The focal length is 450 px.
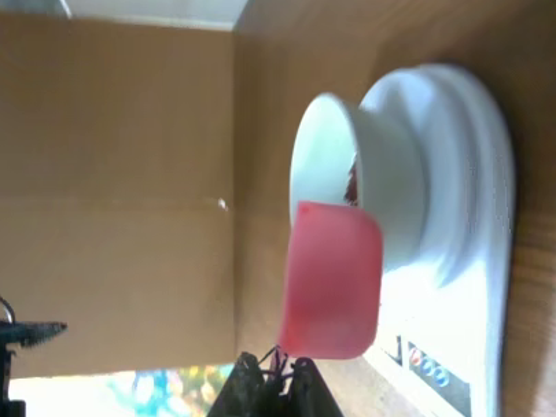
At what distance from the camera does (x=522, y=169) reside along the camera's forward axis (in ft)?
0.747

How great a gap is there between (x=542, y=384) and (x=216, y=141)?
3.057 feet

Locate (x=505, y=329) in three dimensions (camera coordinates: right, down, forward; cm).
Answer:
(12.5, 6.6, 23.9)

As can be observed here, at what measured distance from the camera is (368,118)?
9.48 inches

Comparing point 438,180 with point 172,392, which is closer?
point 438,180

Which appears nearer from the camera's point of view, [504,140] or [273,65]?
[504,140]

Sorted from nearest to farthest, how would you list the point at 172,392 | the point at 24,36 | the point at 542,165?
the point at 542,165 → the point at 24,36 → the point at 172,392

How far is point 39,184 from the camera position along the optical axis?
0.994 metres

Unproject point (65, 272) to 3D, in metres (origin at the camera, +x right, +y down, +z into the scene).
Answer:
(-0.482, 0.145, 1.012)

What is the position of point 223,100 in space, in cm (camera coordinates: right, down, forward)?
(-13.0, -25.7, 106.9)

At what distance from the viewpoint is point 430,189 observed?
0.238 metres

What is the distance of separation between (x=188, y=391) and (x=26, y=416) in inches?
99.76

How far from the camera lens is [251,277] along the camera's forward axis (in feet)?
2.945

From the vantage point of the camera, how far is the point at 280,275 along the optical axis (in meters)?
0.687

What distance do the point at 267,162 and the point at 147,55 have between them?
478mm

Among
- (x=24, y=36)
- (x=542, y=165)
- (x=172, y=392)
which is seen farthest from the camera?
(x=172, y=392)

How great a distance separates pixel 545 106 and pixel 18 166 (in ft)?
3.418

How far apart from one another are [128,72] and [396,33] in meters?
0.821

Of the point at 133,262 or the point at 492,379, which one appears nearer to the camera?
the point at 492,379

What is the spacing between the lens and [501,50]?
242mm

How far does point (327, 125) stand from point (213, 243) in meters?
0.819

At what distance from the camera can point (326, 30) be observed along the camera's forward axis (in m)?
0.493

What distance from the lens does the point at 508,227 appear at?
0.225 metres
